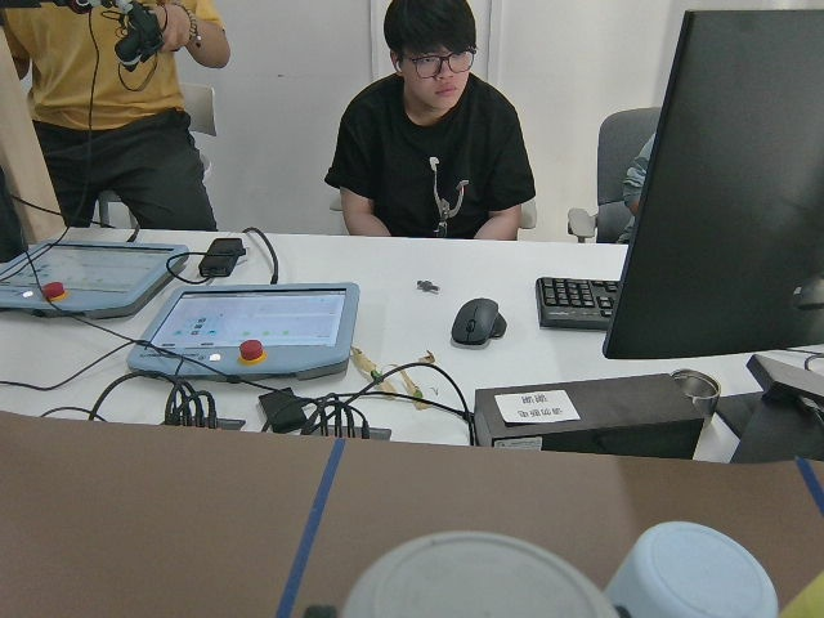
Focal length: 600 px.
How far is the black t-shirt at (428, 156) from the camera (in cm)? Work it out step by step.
Actual size ≈ 49.5 cm
Endpoints: (335, 156), (527, 156)
Size in the image = 527 - 335 = 192 px
Distance = focal length · actual size / size in the image = 600 · 49.5 / 192 = 154.7 cm
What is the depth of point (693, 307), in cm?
56.2
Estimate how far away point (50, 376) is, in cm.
80.7
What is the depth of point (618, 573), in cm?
26.6
